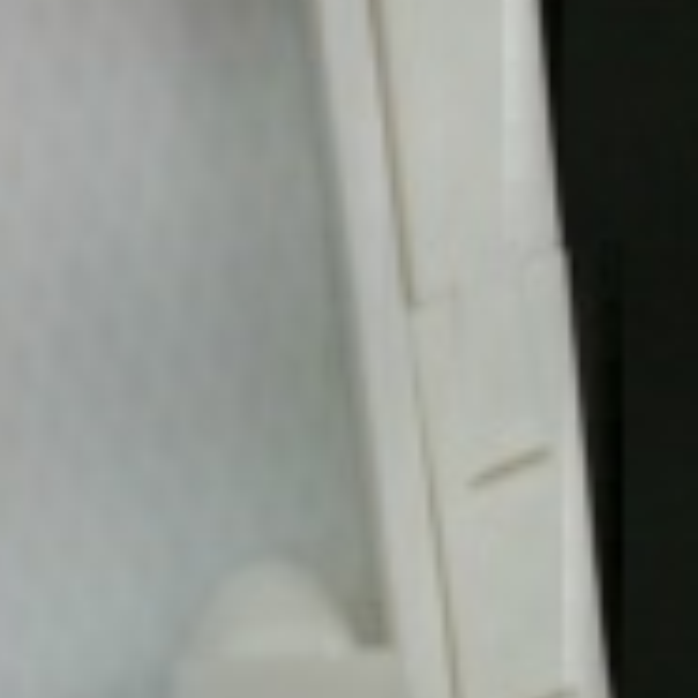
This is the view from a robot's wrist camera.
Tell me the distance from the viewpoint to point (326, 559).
The range from the camera to point (326, 559) is 188 mm.
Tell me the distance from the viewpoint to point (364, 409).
The range from the camera to point (364, 409) is 169 mm.
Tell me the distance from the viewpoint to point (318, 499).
The range from the camera to point (318, 499) is 187 mm.
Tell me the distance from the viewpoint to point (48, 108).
The range from the camera to point (48, 108) is 178 mm.
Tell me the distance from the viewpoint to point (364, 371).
The range from the camera to point (364, 371) is 164 mm.
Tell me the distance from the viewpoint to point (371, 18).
The range from the camera to point (371, 18) is 160 mm.
